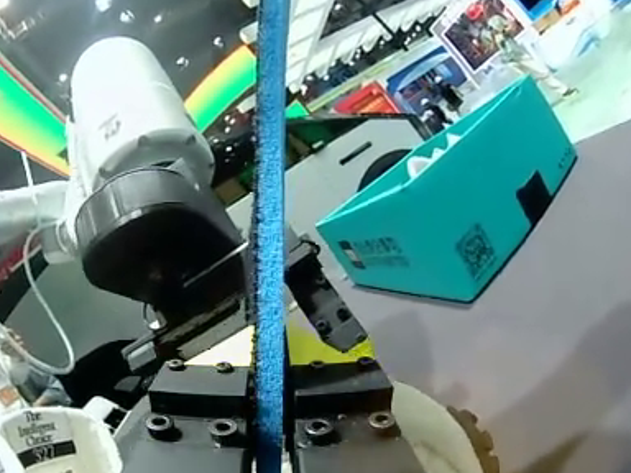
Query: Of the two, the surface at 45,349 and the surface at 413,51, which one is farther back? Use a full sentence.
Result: Checking the surface at 45,349 against the surface at 413,51, the farther from the camera turns out to be the surface at 413,51.
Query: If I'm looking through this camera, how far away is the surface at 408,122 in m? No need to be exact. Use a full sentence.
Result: From the lens, the surface at 408,122 is about 3.0 metres away.
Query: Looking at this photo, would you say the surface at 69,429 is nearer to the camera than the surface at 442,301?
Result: Yes.
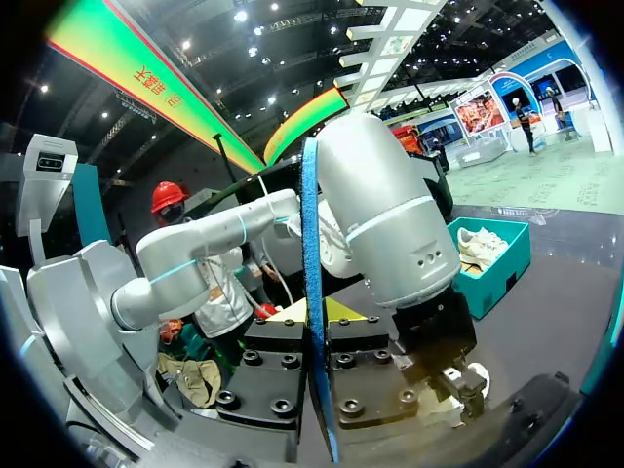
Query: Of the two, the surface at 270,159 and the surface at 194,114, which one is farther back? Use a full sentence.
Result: Checking the surface at 270,159 against the surface at 194,114, the farther from the camera turns out to be the surface at 270,159.
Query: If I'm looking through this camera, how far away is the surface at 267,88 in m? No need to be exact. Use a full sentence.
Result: From the lens, the surface at 267,88 is about 5.2 metres away.
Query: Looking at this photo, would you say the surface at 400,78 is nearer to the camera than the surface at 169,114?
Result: No.
